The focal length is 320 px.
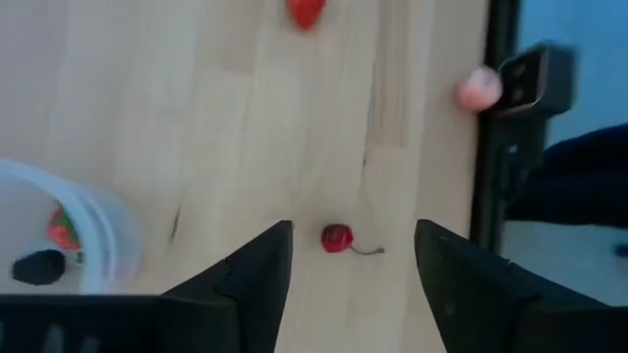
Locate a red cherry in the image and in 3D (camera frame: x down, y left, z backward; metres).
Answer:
[337,238], at (0.044, -0.015, -0.236)

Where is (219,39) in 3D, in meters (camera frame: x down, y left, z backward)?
(-0.113, 0.079, -0.254)

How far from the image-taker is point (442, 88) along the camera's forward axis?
27.4cm

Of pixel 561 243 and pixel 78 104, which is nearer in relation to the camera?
pixel 78 104

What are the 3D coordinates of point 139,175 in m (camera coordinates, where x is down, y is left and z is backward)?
(-0.003, 0.135, -0.240)

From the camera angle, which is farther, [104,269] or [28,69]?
[28,69]

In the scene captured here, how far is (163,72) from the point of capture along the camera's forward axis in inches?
9.73

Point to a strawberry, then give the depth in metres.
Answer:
[63,227], 0.198 metres

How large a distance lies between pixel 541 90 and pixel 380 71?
0.385ft

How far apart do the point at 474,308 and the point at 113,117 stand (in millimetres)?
267

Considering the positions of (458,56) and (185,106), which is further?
(458,56)

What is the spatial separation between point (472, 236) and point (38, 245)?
0.339 m

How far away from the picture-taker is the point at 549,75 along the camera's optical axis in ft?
0.691

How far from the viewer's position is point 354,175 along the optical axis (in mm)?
260

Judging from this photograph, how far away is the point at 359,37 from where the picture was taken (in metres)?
0.269

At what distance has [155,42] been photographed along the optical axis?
0.814 ft

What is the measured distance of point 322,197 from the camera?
0.256 m

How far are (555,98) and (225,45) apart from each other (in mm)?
244

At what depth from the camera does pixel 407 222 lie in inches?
10.36

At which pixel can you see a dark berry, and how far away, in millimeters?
(39,267), 207 millimeters
